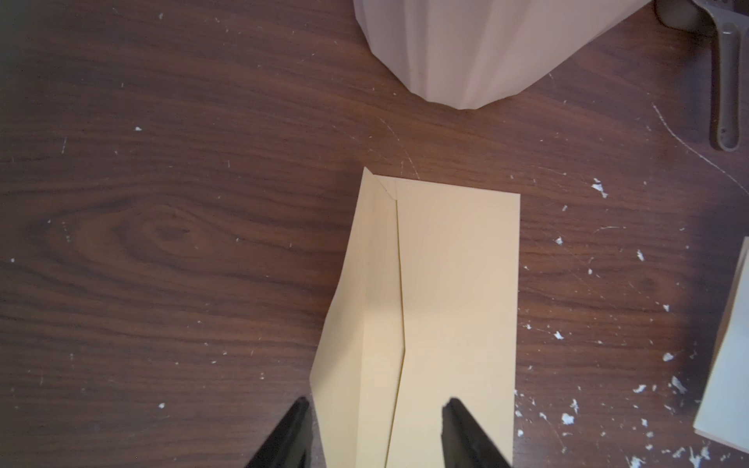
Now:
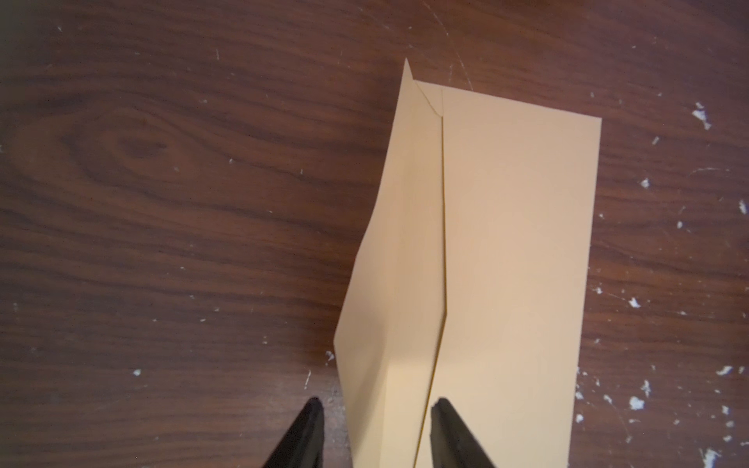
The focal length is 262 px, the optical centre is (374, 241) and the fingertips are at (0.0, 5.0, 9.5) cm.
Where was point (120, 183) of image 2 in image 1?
[155, 260]
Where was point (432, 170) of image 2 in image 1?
[390, 240]
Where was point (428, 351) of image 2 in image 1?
[392, 380]
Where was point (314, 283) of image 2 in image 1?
[301, 330]
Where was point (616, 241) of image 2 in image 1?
[539, 287]
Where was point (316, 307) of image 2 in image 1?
[302, 349]
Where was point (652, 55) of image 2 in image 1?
[556, 145]
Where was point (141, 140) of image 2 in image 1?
[171, 227]
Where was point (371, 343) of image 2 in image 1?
[345, 375]
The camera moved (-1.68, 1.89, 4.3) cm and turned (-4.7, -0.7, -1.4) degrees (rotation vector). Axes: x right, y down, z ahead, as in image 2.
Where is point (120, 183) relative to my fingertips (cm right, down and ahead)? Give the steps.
Match in image 1: (155, 260)
Lens distortion: small, but non-square pixels can throw off triangulation
Estimated depth ≈ 11.8 cm
Right of the camera = (x - centre x) · depth / focal length = (120 - 374) · 11.8 / 262 = -11.4 cm
Down from the camera = (y - centre y) · depth / focal length = (183 - 241) · 11.8 / 262 = -2.6 cm
Offset = (right, down, depth) - fingertips = (-11.4, -2.6, 11.8) - (0.0, 5.0, 9.5) = (-11.4, -7.6, 2.3) cm
Would closing now pinch that exact spot? no
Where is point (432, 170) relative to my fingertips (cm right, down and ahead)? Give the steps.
Match in image 1: (390, 240)
Lens distortion: small, but non-square pixels can throw off triangulation
Estimated depth ≈ 13.4 cm
Right of the camera ≈ 3.0 cm
Down from the camera ≈ -3.4 cm
Offset = (right, down, depth) - fingertips = (3.0, -3.4, 13.4) - (0.0, 5.0, 9.5) = (3.0, -8.4, 3.9) cm
Would closing now pinch that exact spot? no
